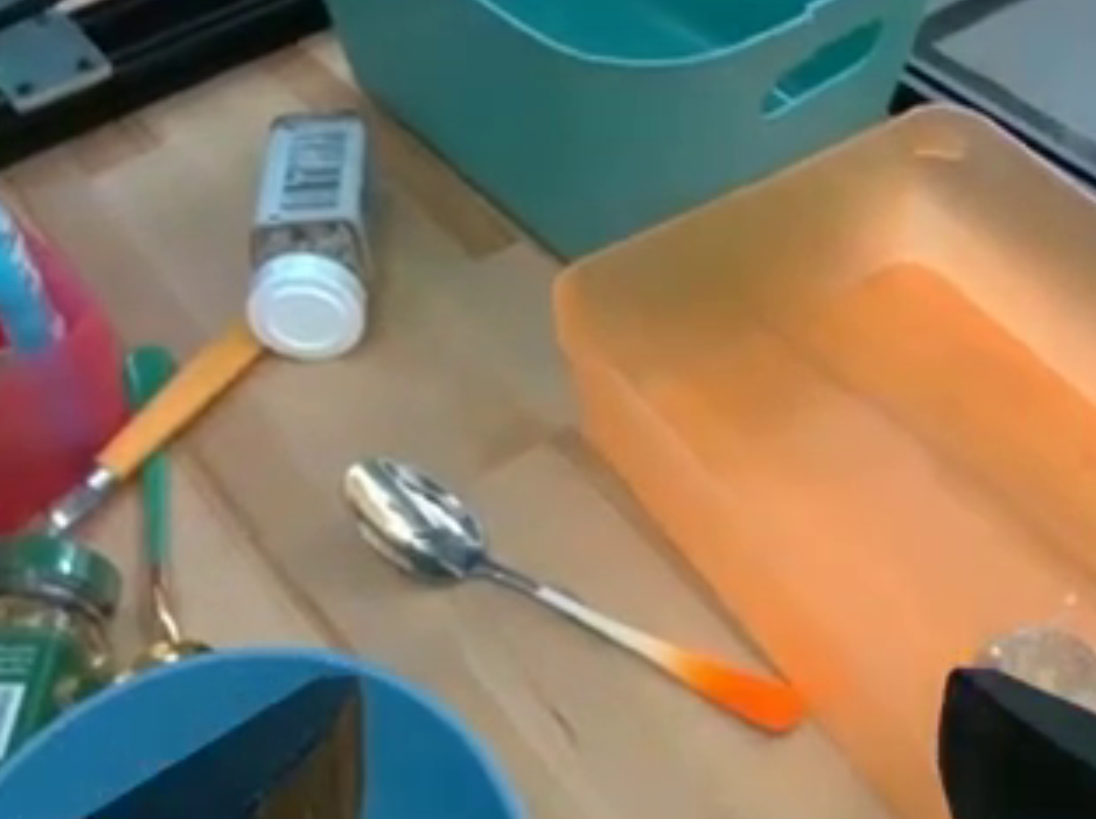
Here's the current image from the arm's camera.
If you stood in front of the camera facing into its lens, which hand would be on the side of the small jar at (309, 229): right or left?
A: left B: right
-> B
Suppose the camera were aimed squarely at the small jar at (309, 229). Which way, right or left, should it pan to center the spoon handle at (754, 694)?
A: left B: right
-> B
